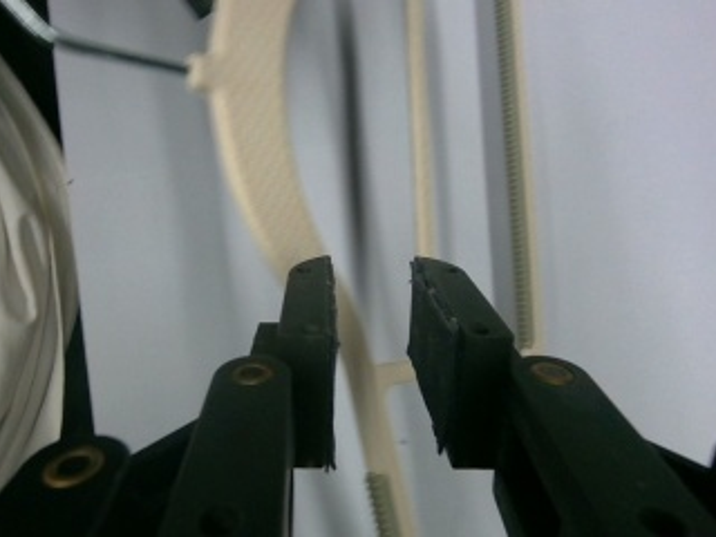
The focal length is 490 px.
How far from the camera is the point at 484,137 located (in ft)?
0.642

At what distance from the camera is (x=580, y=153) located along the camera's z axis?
19.6cm

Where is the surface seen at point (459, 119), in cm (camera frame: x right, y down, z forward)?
(4.0, -5.9, 19.6)

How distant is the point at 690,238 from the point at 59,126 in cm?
30.3

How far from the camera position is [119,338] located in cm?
18.9

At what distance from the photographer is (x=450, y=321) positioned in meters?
0.083

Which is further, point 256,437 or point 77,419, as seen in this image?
point 77,419

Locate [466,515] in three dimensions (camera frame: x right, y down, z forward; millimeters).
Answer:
(41, 94, 187)

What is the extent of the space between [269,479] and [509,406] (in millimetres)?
40

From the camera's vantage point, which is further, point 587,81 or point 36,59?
point 36,59

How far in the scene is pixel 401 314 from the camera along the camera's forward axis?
0.191 metres

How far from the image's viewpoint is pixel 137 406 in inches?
7.39

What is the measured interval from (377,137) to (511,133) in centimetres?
5.3

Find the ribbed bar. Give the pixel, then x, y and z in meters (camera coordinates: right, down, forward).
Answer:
(515, 168), at (0.062, -0.039, 0.195)

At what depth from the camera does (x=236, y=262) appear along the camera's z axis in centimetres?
19.1

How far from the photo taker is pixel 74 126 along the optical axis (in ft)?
0.633

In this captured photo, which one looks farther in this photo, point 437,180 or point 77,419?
point 77,419

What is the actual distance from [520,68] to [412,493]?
172 millimetres
